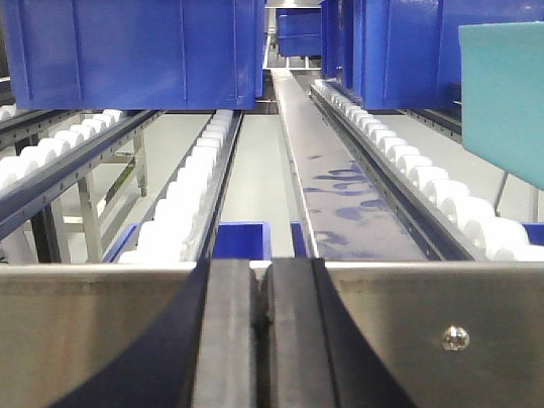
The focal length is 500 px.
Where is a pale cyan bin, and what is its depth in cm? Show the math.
Location: (523, 69)
Edge pixels: (522, 23), (522, 178)
Size in the image = 178 − 23 = 155 px
Real size ≈ 10.5 cm
Depth = focal length × real size ÷ size in the image = 500 × 10.5 ÷ 155 = 33.9 cm
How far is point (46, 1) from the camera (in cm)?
62.0
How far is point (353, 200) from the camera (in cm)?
27.8
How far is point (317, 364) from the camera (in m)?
0.075
